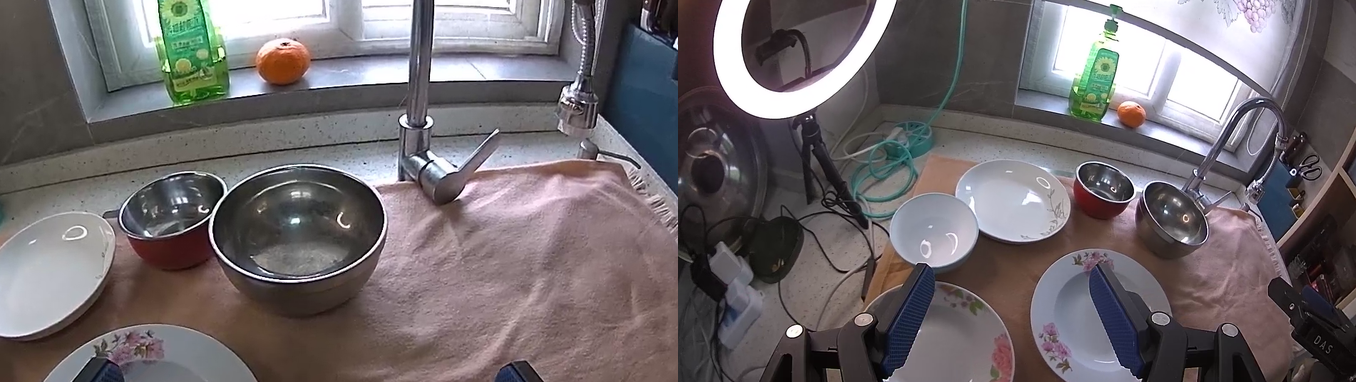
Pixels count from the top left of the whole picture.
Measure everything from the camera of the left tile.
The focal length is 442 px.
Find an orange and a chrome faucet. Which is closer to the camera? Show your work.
Orange: pixel (282, 62), depth ≈ 56.5 cm
Chrome faucet: pixel (423, 25), depth ≈ 37.9 cm
Compare the depths: 37.9 < 56.5
Answer: chrome faucet
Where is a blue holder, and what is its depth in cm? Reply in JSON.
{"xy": [662, 96], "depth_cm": 45.4}
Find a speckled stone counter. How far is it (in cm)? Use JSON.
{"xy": [519, 146], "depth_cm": 59.7}
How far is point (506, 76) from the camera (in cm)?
59.5
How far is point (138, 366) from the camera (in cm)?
32.5
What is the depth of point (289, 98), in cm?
59.0
